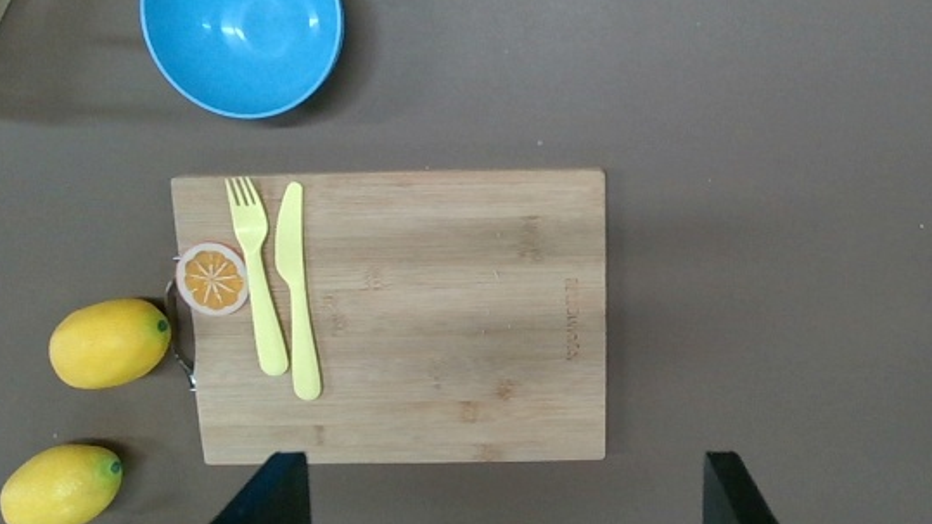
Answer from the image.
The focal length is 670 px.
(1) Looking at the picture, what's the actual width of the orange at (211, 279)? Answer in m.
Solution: about 0.05 m
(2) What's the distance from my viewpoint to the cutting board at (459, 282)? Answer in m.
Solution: about 0.52 m
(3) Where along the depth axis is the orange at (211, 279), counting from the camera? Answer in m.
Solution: about 0.51 m
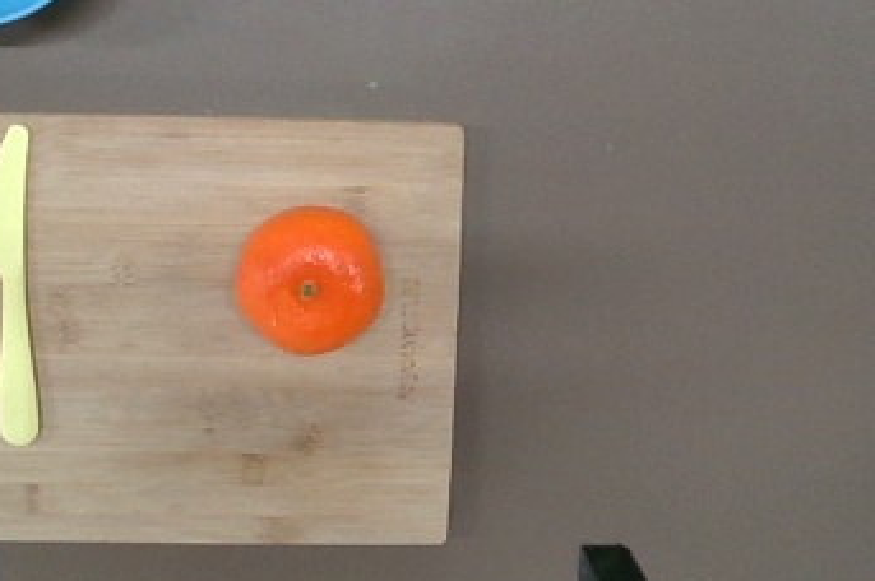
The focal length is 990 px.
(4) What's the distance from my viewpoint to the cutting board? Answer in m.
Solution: about 0.54 m
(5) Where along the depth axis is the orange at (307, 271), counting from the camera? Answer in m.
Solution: about 0.47 m
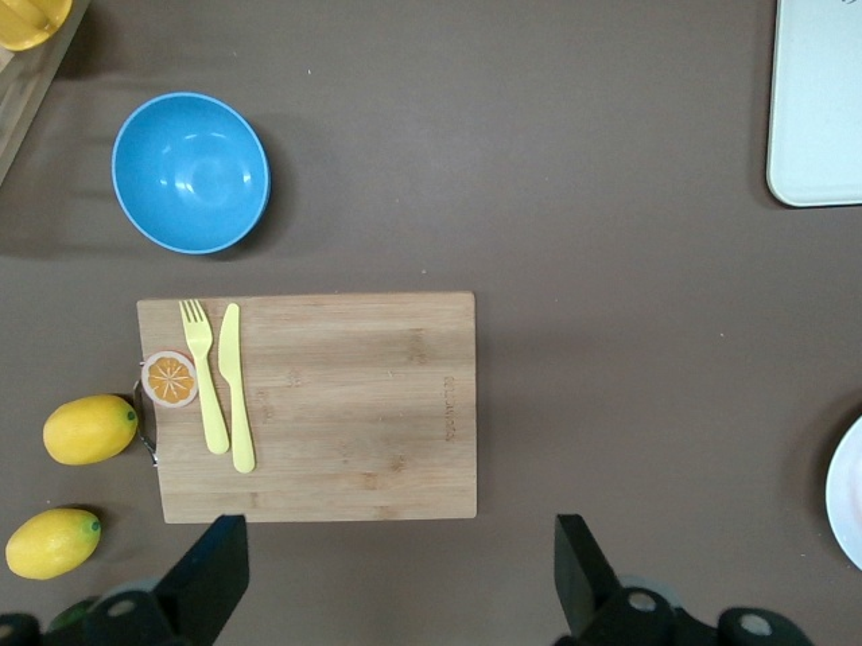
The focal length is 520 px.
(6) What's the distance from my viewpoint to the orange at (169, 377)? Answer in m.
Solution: about 0.51 m
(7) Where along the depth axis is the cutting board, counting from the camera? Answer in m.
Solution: about 0.52 m
